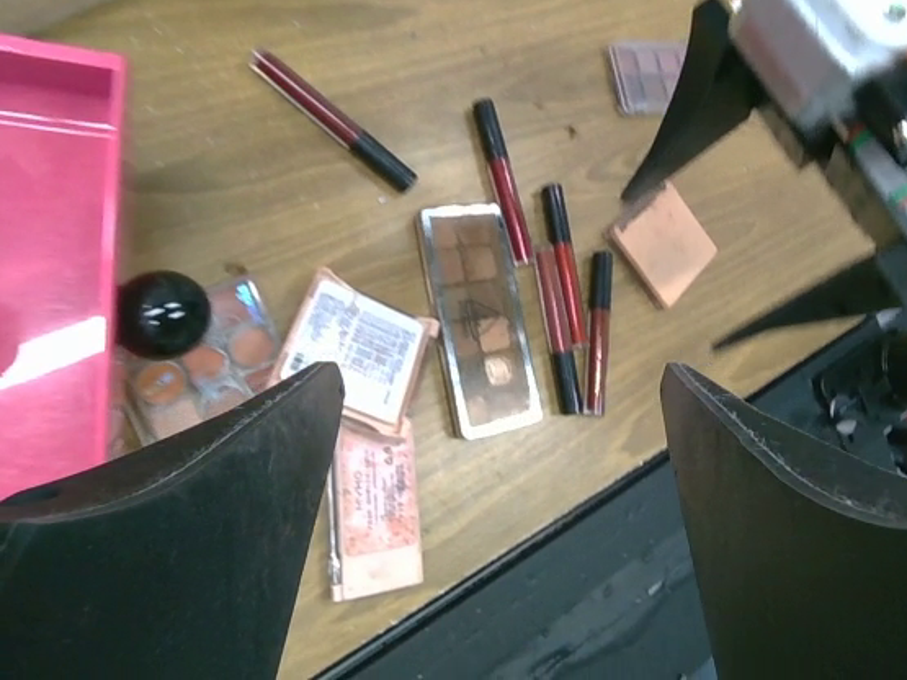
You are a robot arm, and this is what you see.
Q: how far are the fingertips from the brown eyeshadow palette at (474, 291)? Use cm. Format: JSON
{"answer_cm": 21.7}
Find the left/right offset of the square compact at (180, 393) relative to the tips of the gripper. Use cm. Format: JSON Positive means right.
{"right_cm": -15.1}
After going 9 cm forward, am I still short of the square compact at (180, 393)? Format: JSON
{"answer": false}
